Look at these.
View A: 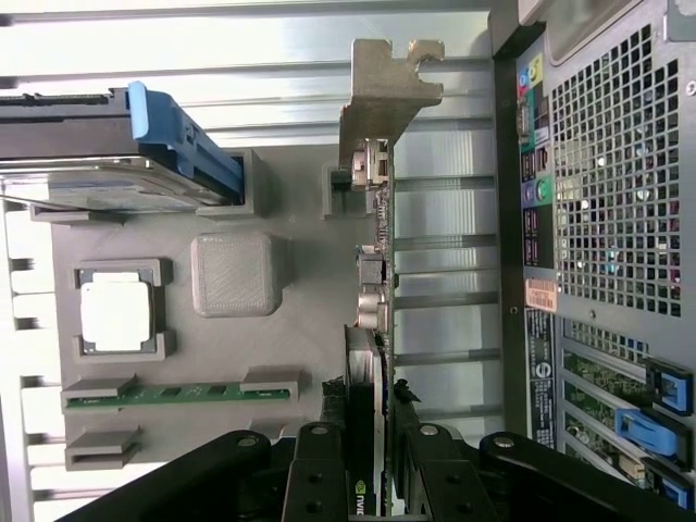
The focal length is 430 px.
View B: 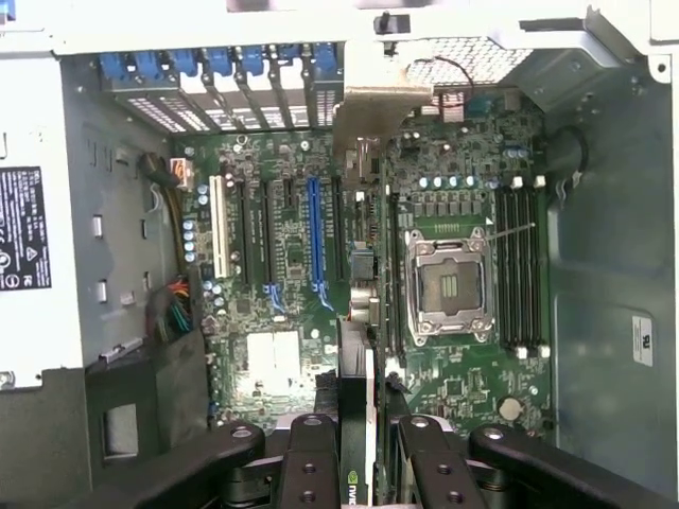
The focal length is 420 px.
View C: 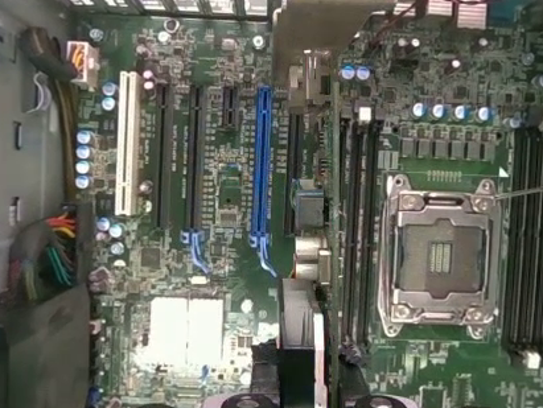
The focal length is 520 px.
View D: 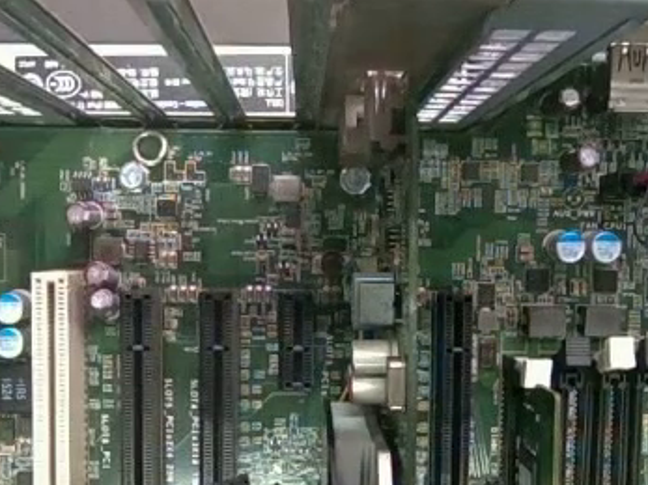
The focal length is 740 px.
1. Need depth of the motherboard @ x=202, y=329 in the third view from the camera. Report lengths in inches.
around 12.8in
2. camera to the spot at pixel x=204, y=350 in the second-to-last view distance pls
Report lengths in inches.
around 12.8in
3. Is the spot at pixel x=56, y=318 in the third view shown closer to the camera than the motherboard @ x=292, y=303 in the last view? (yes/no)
no
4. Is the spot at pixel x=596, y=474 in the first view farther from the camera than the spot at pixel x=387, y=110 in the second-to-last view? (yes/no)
no
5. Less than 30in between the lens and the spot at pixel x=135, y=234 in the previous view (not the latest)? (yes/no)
yes
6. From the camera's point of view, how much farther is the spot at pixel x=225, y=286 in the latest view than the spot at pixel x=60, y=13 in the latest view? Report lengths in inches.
around 3.6in
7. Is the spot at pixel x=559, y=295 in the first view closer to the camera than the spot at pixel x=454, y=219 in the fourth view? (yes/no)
no
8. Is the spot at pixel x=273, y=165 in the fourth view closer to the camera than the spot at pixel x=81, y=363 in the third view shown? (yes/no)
yes
